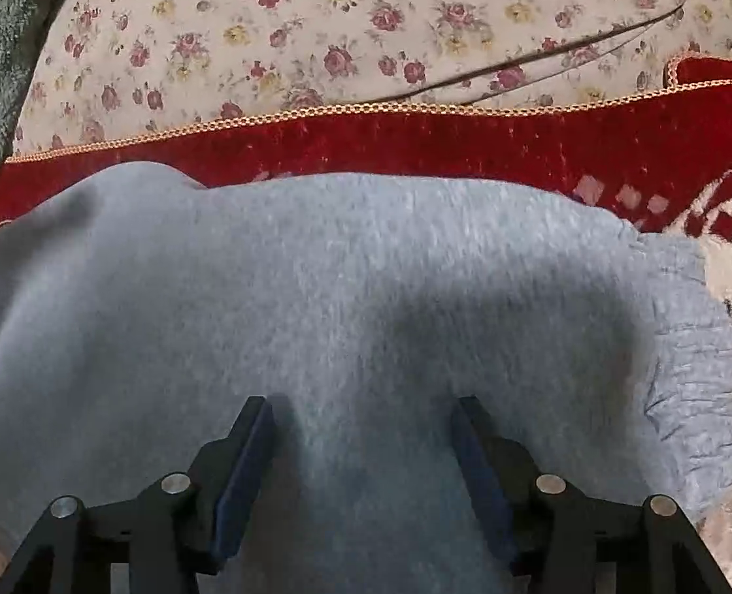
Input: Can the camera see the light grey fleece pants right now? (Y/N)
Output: Y
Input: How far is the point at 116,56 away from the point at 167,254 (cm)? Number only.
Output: 33.7
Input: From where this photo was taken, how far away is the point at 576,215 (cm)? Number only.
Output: 14.5
